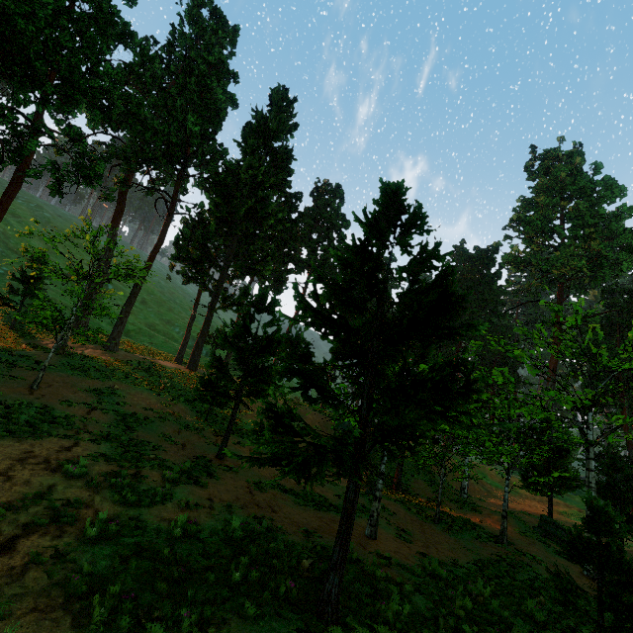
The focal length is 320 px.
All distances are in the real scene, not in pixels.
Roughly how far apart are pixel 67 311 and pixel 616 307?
6889 centimetres

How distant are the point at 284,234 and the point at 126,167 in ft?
49.1

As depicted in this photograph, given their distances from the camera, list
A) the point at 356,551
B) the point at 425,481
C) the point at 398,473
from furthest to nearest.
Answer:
the point at 425,481 > the point at 398,473 > the point at 356,551

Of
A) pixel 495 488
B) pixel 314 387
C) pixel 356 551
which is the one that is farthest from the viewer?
pixel 495 488

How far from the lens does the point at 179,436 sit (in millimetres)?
16453

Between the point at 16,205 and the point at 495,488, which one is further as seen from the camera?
the point at 16,205

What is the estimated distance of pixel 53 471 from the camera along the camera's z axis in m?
9.24

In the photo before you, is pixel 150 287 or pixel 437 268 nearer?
pixel 437 268

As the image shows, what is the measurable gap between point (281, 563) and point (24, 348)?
22.2 meters

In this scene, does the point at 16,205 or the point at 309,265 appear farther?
the point at 16,205

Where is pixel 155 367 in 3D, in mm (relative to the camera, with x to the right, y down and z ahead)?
(-12973, 4111, 25547)

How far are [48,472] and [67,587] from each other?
5.51 meters

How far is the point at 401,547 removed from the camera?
41.0ft

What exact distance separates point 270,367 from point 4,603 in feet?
36.6

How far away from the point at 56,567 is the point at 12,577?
0.56 metres

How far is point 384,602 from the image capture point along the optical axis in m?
6.34

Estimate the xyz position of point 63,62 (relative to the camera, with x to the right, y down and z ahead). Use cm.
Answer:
(-1214, -1219, 1521)

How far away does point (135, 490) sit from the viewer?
30.3 feet

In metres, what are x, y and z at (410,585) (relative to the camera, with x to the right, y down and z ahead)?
(2.22, 6.32, 7.45)

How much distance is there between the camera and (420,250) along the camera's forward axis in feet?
23.1

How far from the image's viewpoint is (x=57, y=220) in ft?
206

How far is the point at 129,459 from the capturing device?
1177cm

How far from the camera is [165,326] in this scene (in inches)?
1937
